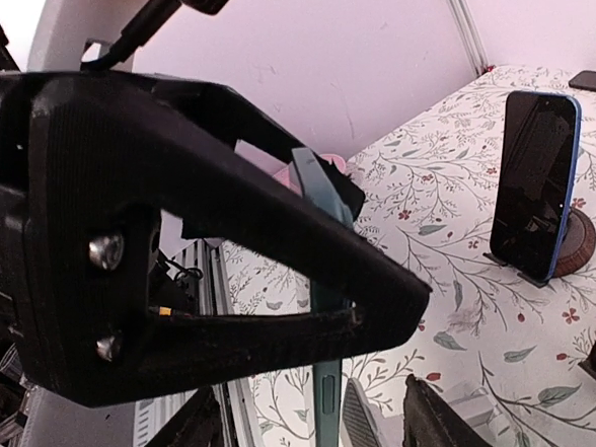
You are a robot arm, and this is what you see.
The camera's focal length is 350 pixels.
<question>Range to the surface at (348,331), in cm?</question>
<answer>6.7 centimetres</answer>
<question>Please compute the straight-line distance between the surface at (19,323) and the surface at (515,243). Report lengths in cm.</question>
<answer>31.0 centimetres</answer>
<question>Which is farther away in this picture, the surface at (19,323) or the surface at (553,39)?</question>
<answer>the surface at (553,39)</answer>
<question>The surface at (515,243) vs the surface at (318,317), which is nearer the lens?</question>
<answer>the surface at (318,317)</answer>
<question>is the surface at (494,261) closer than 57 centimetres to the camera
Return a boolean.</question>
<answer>true</answer>
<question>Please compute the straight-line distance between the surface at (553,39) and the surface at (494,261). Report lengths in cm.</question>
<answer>50.2 centimetres</answer>
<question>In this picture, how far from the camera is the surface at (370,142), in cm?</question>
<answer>69.6 centimetres</answer>
